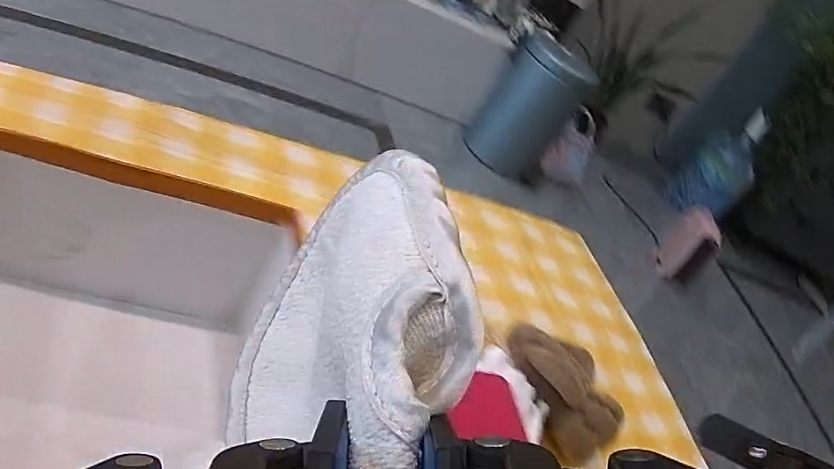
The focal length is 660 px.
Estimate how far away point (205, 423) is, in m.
0.377
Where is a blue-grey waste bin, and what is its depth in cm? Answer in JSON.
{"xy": [546, 82], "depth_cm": 174.9}
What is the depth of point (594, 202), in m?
2.142
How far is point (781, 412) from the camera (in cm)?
179.3
